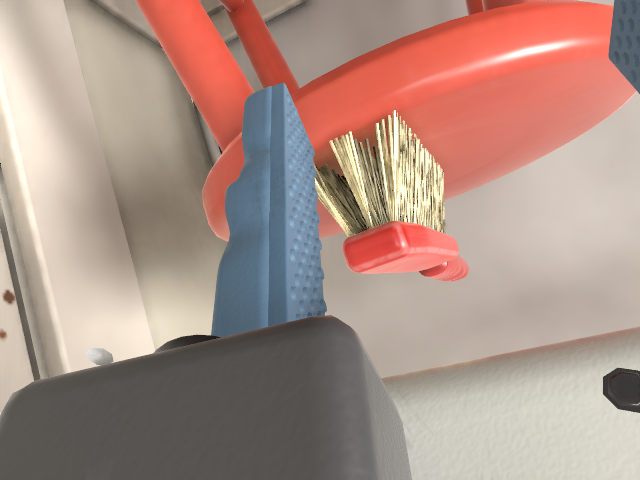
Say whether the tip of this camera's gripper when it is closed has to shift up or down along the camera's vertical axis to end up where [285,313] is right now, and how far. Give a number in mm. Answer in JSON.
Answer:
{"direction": "down", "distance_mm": 45}

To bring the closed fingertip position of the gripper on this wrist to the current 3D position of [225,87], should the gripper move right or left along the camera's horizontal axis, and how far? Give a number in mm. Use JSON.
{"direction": "left", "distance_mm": 49}

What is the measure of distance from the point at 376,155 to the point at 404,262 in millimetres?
54

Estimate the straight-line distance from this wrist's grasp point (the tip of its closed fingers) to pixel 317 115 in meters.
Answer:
0.09

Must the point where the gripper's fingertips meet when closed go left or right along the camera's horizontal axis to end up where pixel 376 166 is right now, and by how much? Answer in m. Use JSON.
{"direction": "right", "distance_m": 0.035}

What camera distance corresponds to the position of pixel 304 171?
0.12 m

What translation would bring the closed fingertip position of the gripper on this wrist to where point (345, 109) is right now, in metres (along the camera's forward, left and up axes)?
(0.082, -0.016, 0.023)

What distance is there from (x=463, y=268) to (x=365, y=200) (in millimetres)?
209

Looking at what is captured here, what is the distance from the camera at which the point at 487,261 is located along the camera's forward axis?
1.832 ft

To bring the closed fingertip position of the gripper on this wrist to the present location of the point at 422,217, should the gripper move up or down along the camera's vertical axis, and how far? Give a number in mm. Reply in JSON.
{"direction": "down", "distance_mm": 21}

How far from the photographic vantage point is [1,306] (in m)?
0.32

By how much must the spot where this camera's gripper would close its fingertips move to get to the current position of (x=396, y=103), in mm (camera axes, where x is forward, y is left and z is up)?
(78, -37, 24)

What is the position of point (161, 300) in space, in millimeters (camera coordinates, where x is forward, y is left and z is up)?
(466, 147, -56)

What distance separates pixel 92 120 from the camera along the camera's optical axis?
0.43m

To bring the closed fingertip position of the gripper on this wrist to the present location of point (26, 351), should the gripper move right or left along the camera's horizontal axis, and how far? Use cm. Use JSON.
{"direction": "left", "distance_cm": 18.2}

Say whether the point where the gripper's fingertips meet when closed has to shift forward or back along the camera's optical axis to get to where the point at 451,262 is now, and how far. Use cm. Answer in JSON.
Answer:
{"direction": "forward", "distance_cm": 20.7}

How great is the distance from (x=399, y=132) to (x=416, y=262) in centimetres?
7.0

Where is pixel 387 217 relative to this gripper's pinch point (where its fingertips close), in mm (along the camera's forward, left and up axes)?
(109, -37, -22)

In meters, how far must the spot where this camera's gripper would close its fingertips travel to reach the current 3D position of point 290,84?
0.37

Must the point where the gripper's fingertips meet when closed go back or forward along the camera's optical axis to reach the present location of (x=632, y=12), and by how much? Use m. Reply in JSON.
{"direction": "back", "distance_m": 0.026}
